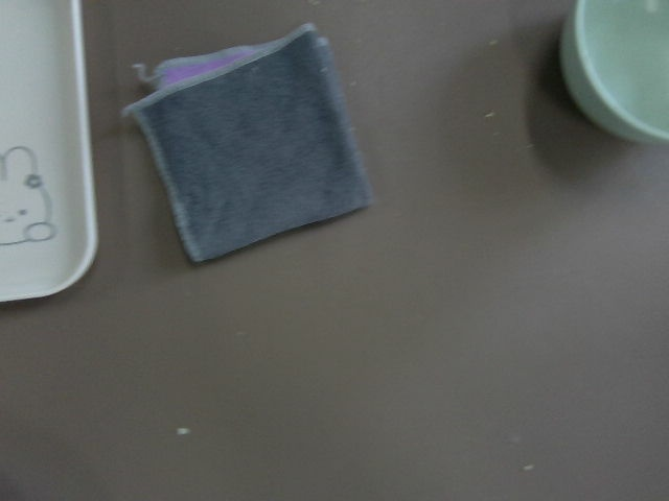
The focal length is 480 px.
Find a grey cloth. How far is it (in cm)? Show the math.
Pixel: (251, 146)
Edges: (159, 170), (343, 108)
Span in the image = sqrt((343 - 159)^2 + (170 - 108)^2) = 194 px
Actual span ≈ 12.6 cm
Distance from the camera = focal length * actual span / span in the image = 480 * 12.6 / 194 = 31.2 cm
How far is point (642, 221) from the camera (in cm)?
32.8
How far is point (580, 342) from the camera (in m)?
0.322
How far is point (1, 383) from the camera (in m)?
0.307
